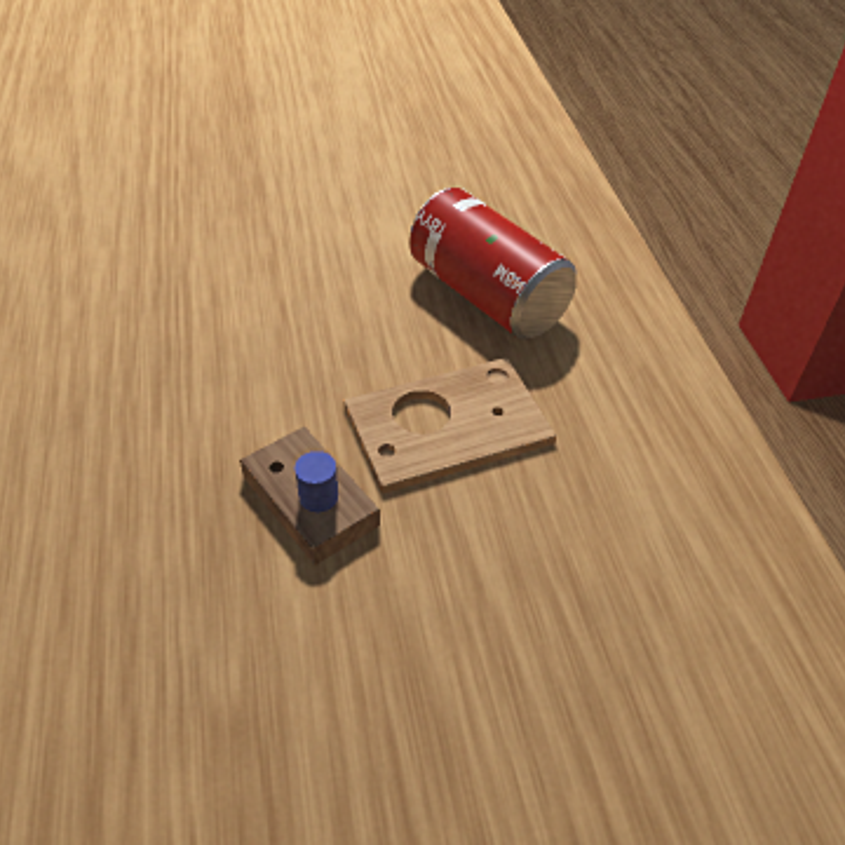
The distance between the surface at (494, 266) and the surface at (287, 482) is 215 millimeters.
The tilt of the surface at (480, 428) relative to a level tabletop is 1°.
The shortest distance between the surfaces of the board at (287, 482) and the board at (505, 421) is 15 millimeters.
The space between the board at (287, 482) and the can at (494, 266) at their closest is 164 millimeters.
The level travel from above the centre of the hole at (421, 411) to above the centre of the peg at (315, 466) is 101 millimeters.
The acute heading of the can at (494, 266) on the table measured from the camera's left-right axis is 50°.
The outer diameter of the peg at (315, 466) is 24 millimeters.
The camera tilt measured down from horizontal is 48°.
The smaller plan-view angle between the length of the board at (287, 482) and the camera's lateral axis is 52°.
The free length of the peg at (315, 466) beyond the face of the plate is 28 millimeters.
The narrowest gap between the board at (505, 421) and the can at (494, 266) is 19 millimeters.
